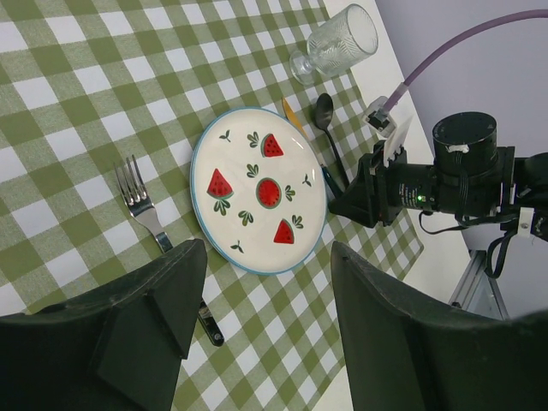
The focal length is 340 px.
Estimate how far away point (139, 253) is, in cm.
32.1
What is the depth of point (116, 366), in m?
0.07
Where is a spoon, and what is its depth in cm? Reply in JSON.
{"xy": [324, 104], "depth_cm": 50.8}
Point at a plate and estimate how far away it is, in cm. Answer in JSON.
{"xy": [258, 187], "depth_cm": 41.7}
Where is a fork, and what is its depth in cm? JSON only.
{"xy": [134, 192], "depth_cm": 32.4}
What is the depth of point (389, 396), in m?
0.07
